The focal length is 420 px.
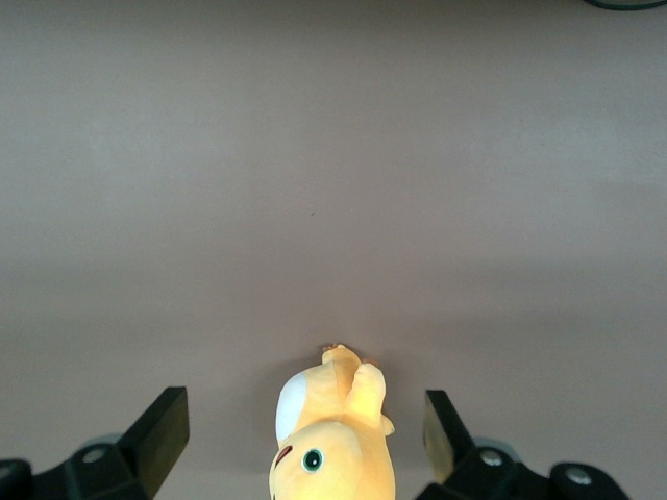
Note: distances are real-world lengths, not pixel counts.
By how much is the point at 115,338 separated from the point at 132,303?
5.4 cm

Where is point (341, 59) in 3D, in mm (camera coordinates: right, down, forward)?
(2, -227, 503)

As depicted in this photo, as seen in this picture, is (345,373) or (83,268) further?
(83,268)

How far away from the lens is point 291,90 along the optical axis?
0.507 meters

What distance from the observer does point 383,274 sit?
53.3 centimetres

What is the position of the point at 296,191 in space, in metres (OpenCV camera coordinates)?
(-0.055, -0.071, 0.522)

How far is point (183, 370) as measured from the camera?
555mm

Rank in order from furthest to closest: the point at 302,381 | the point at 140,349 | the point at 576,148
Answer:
1. the point at 140,349
2. the point at 576,148
3. the point at 302,381

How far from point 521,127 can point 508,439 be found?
42.5 centimetres

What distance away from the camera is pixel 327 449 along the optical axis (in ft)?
1.342

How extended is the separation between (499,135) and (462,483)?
49.1cm

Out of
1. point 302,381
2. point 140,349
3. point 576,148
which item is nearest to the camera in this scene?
point 302,381

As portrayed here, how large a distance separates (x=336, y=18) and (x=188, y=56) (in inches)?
7.27

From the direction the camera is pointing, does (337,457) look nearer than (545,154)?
Yes

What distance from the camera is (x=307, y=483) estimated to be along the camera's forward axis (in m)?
0.419

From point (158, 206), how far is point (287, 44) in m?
0.257

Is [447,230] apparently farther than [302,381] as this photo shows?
Yes

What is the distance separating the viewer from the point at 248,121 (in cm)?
51.3

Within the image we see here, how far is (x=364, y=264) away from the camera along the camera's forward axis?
53.2 cm

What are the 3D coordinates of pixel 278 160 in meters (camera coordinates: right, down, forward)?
(-0.077, -0.108, 0.518)

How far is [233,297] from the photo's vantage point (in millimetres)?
541

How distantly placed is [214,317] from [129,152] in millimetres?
234

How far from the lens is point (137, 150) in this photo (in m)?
0.521
